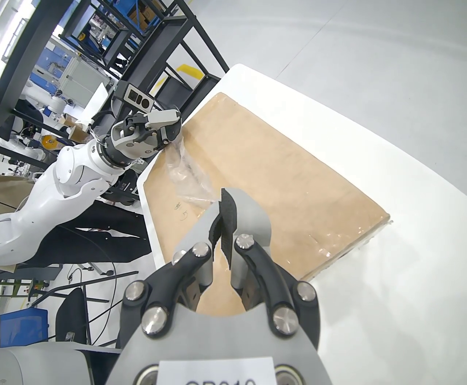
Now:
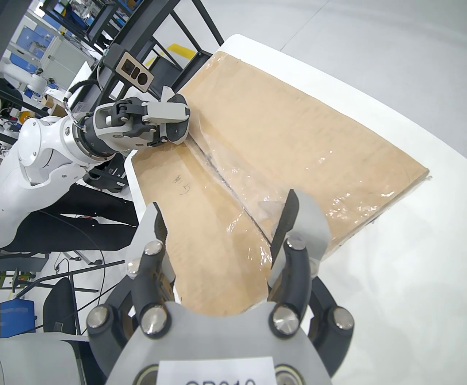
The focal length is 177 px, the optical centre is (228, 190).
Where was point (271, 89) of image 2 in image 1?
[261, 132]
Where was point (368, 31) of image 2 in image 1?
[370, 47]
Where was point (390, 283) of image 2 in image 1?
[378, 307]
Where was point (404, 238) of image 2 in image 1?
[392, 264]
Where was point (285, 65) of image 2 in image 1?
[283, 93]
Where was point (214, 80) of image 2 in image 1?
[214, 118]
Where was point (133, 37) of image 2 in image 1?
[146, 66]
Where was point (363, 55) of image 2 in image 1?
[365, 72]
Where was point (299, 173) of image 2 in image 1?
[281, 211]
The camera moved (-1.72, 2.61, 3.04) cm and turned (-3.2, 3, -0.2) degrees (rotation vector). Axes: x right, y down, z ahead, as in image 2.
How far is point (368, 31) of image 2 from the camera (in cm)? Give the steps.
Match in image 1: (370, 47)
Lens distortion: too large to triangulate
Depth by eye ≈ 85.6 cm
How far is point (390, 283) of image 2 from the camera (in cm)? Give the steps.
Match in image 1: (378, 307)
Lens distortion: too large to triangulate
Depth by eye ≈ 21.3 cm
